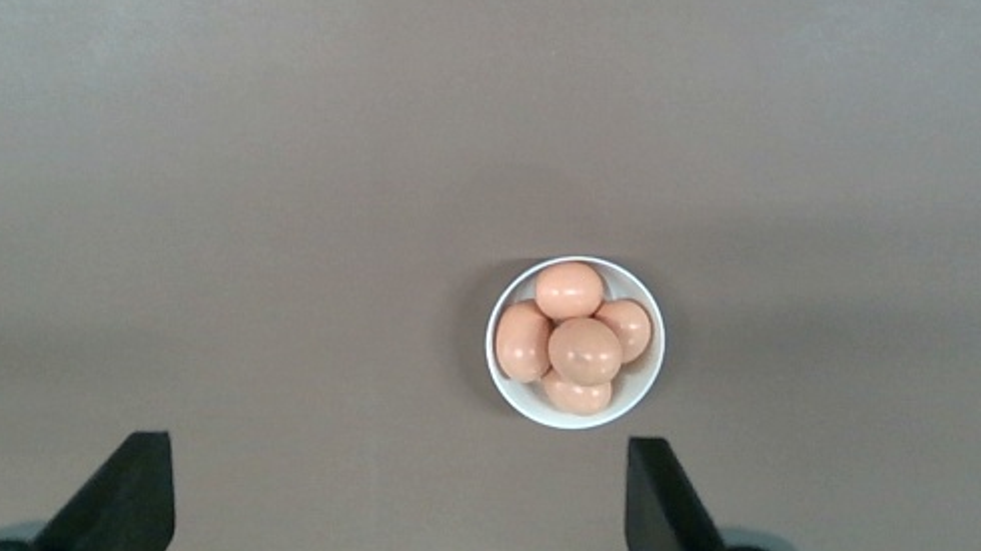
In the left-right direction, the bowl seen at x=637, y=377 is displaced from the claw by fourteen centimetres right.
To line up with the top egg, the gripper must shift right.
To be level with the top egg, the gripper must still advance thirty-four centimetres.
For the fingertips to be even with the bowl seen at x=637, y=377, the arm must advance thirty-four centimetres.
